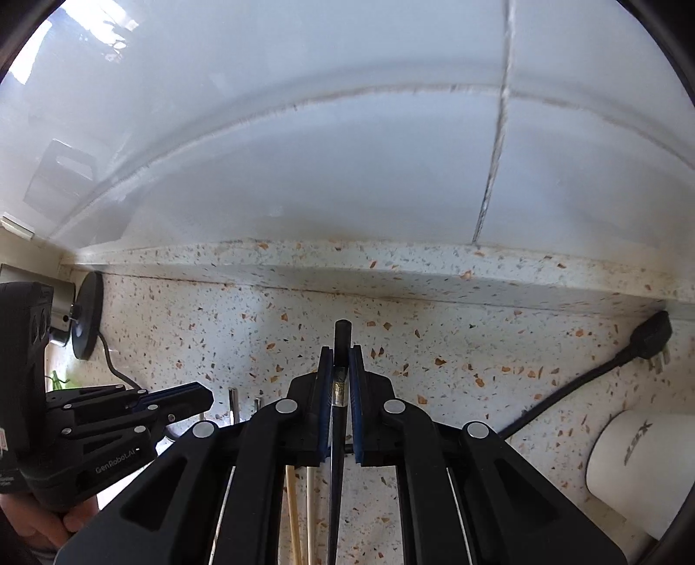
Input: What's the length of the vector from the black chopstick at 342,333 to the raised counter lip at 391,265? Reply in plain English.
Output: The actual distance between the black chopstick at 342,333 and the raised counter lip at 391,265 is close to 0.039m.
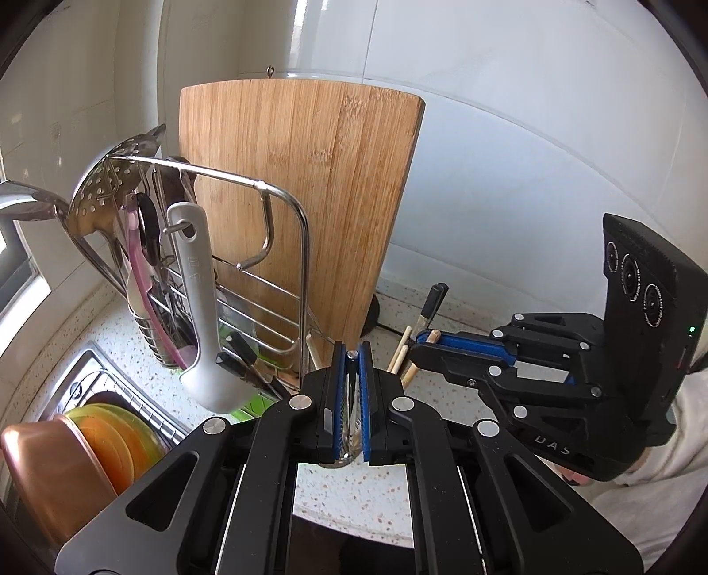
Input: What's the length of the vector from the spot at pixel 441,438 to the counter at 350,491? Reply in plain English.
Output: The actual distance between the spot at pixel 441,438 and the counter at 350,491 is close to 0.356m.
